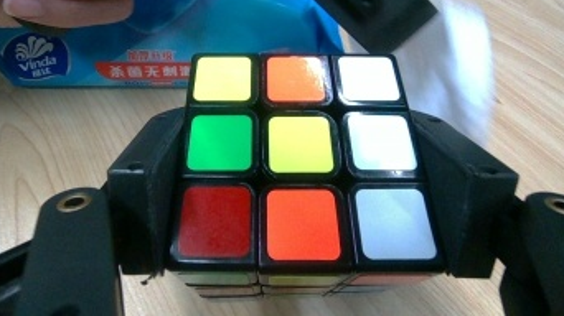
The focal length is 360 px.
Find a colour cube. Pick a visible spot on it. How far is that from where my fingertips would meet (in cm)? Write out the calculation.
Where the fingertips would meet: at (285, 139), depth ≈ 11.2 cm
Colour cube: at (302, 221), depth ≈ 6.8 cm
Ahead = object depth − fingertip depth = 6.8 − 11.2 = -4.4 cm
Right of the fingertips ≈ 0.0 cm
Down from the fingertips ≈ 1.3 cm
Distance = √(ahead² + right² + down²) = √((-4.4)² + 0.0² + 1.3²) = 4.6 cm
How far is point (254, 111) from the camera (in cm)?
8.3
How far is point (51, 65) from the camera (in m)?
0.197
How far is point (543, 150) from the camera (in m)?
0.221
